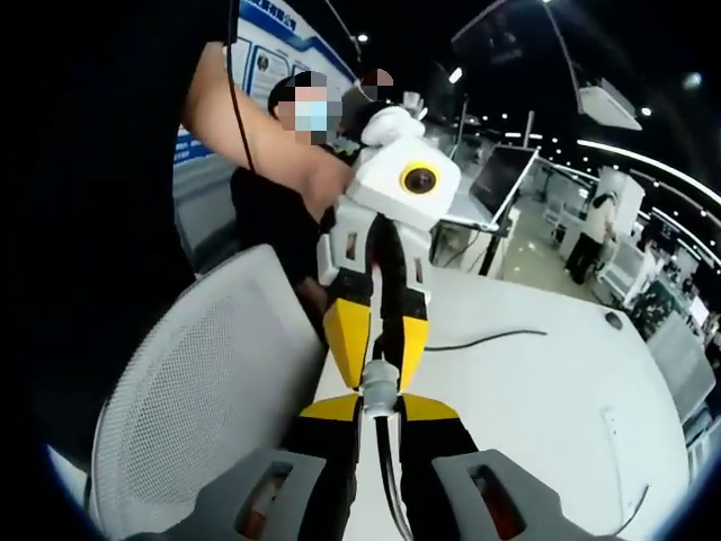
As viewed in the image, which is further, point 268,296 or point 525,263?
point 525,263

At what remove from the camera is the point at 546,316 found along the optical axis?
0.516m

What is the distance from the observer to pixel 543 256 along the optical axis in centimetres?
293.2

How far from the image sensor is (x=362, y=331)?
0.413ft

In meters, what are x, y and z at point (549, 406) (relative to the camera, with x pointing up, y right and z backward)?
(-0.224, 0.317, -0.292)

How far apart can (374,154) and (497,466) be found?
17.0cm

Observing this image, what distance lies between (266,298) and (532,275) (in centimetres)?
290.6

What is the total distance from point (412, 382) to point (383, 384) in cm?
25.0

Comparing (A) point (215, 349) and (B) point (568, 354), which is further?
(B) point (568, 354)

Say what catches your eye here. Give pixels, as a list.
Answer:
- cable (391, 475)

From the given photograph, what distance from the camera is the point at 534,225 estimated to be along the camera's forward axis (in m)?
4.067

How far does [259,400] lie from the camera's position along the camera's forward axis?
0.855 ft

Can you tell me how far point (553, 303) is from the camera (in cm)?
57.3

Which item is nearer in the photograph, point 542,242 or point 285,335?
point 285,335

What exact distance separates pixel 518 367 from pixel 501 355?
44 millimetres

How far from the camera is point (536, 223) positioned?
13.610 feet

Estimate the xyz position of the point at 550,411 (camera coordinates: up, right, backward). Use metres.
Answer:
(-0.230, 0.314, -0.282)

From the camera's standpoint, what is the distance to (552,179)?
12.083 ft
